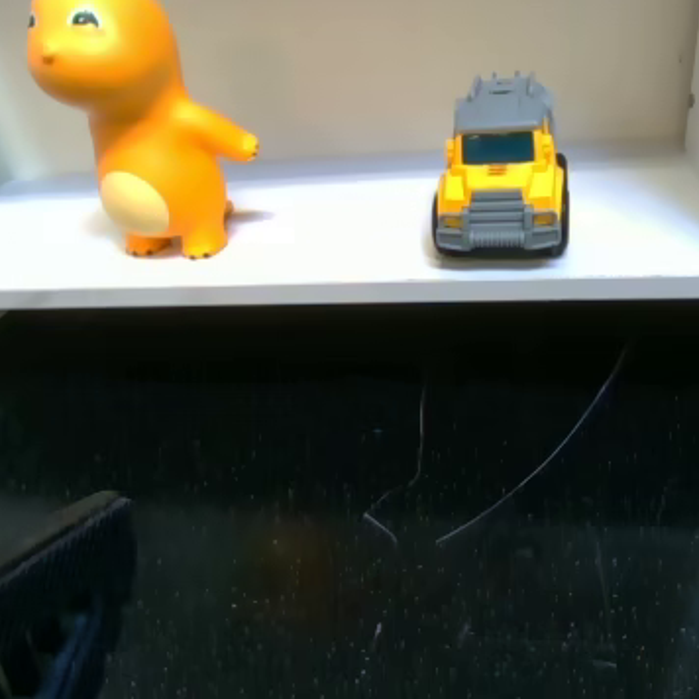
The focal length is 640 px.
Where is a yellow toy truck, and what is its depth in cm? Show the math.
Location: (501, 201)
Edge pixels: (500, 79), (500, 252)
Size in pixels = 252 - 79 = 173 px
Real size ~ 8.1 cm
Depth = focal length * real size / size in pixels = 640 * 8.1 / 173 = 30.0 cm
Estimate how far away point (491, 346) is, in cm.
41.1
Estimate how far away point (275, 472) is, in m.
0.338
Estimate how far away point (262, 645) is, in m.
0.254
